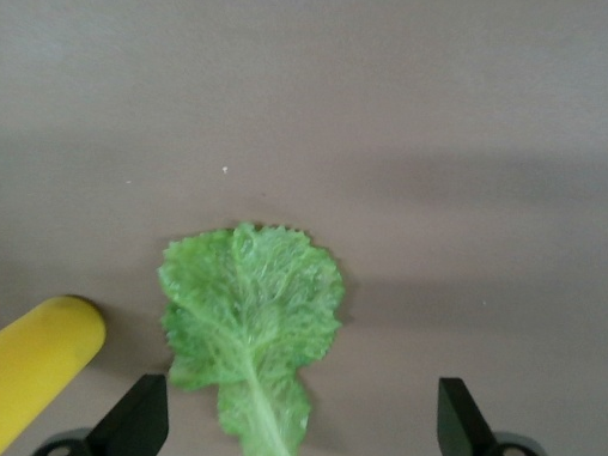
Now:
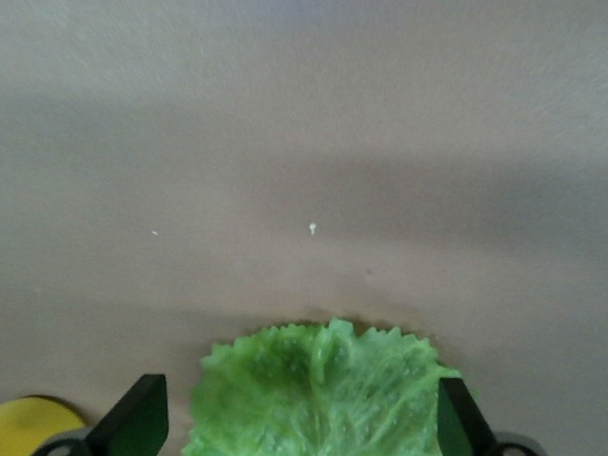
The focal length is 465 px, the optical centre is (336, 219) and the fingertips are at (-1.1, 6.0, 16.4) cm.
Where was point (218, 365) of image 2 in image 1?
[174, 255]
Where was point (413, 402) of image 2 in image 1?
[298, 271]
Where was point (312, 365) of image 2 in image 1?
[232, 252]
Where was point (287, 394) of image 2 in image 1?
[219, 271]
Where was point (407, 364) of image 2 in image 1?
[292, 247]
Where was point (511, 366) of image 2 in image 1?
[358, 245]
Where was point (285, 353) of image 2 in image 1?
[215, 248]
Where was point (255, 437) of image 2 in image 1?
[201, 297]
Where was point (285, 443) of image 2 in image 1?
[221, 301]
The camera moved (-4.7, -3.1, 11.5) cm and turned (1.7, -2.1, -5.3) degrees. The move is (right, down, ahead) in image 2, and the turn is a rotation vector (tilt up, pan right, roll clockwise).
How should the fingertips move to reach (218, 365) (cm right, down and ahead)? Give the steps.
In image 1: (174, 255)
Lens distortion: small
Without the rotation = (174, 255) rotated by (-1.7, 2.1, 5.3) degrees = (189, 254)
Parallax in y = 254 - 365 = -111 px
Pixels from centre = 254 - 219 = 35 px
Depth = (focal length * move down - pixels from centre * move ahead) / parallax = (465 * (-3.1) - 35 * 11.5) / (-111) = (-1441.5 - 402.5) / (-111) = -1844 / (-111) = 16.6 cm
Right of the camera = (x - centre x) * depth / focal length = (218 - 336) * 16.6 / 465 = -4.2 cm
Down from the camera = (y - centre y) * depth / focal length = (365 - 219) * 16.6 / 465 = 5.2 cm
From the fingertips = (right, down, depth) - fingertips = (-4.2, 5.2, 16.6) - (-1.1, 6.0, 16.4) = (-3.1, -0.8, 0.2) cm
Would closing now pinch that exact spot? maybe
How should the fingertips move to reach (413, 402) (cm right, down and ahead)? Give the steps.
In image 1: (298, 271)
Lens distortion: small
Without the rotation = (298, 271) rotated by (-1.7, 2.1, 5.3) degrees = (310, 282)
Parallax in y = 282 - 402 = -120 px
Pixels from centre = 282 - 219 = 63 px
Depth = (focal length * move down - pixels from centre * move ahead) / parallax = (465 * (-3.1) - 63 * 11.5) / (-120) = (-1441.5 - 724.5) / (-120) = -2166 / (-120) = 18.1 cm
Right of the camera = (x - centre x) * depth / focal length = (413 - 336) * 18.1 / 465 = 3.0 cm
Down from the camera = (y - centre y) * depth / focal length = (402 - 219) * 18.1 / 465 = 7.1 cm
From the fingertips = (right, down, depth) - fingertips = (3.0, 7.1, 18.1) - (-1.1, 6.0, 16.4) = (4.1, 1.1, 1.7) cm
Would closing now pinch that exact spot? maybe
